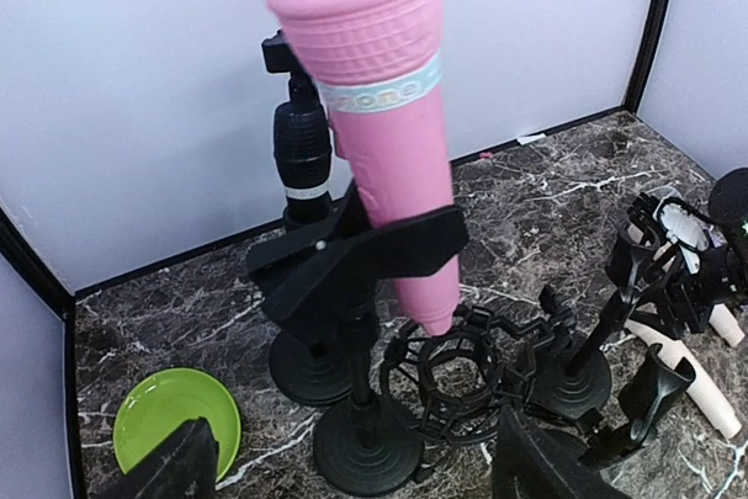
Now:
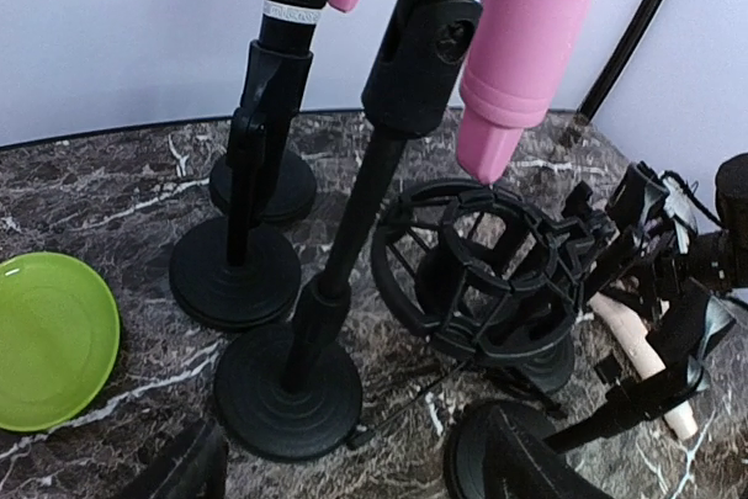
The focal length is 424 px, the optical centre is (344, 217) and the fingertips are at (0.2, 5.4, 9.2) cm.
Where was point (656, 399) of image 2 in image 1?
[614, 452]
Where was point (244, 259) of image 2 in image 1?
[323, 351]
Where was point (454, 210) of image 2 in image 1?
[428, 346]
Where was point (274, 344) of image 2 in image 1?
[349, 417]
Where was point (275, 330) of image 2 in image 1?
[348, 408]
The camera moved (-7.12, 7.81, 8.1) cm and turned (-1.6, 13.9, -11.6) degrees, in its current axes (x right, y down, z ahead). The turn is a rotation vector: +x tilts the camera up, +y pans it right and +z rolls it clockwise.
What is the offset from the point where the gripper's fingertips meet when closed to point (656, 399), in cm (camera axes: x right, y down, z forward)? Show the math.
In image 1: (614, 452)
Lens distortion: too large to triangulate
Depth by eye ≈ 16.1 cm
Right of the camera ≈ 15.9 cm
Down from the camera ≈ 9.3 cm
From the fingertips = (right, down, depth) − fingertips = (15.9, 9.3, 16.1) − (0.2, 5.4, 9.2) = (15.7, 3.9, 6.9) cm
Between the fingers? no
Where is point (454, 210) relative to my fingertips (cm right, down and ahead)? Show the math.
In image 1: (428, 346)
Lens distortion: small
Without the rotation = (428, 346) rotated by (1.6, -13.9, 11.6) degrees = (299, 336)
Disparity in x = 299 − 454 = -155 px
Pixels from centre = 299 − 344 = -45 px
Depth = (focal length × move right − pixels from centre × move ahead) / disparity = (424 × (-7.12) − (-45) × 8.1) / (-155) = (-3018.88 − (-364.5)) / (-155) = -2654.38 / (-155) = 17.1 cm
Right of the camera = (x − centre x) × depth / focal length = (454 − 344) × 17.1 / 424 = 4.4 cm
Down from the camera = (y − centre y) × depth / focal length = (210 − 217) × 17.1 / 424 = -0.3 cm
From the fingertips = (right, down, depth) − fingertips = (4.4, -0.3, 17.1) − (0.2, 5.4, 9.2) = (4.2, -5.7, 7.9) cm
Between the fingers? no
